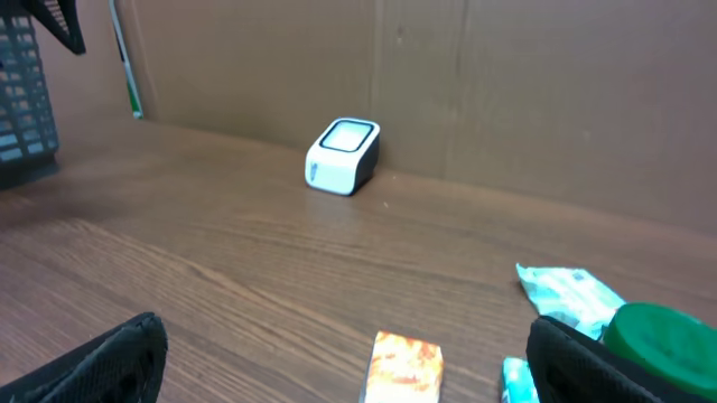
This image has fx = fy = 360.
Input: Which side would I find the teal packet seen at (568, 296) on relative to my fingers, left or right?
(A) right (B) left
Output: (A) right
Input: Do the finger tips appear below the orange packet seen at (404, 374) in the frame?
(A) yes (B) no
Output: (B) no
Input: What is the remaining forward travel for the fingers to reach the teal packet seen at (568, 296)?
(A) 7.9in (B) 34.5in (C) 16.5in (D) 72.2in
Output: (A) 7.9in
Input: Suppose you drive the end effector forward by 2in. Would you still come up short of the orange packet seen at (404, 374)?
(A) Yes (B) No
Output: (A) Yes
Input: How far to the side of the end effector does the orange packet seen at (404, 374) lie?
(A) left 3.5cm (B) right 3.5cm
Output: (B) right 3.5cm
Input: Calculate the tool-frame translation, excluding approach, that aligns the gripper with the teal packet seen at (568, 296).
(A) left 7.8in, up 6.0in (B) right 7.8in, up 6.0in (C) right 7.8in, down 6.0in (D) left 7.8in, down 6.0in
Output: (C) right 7.8in, down 6.0in
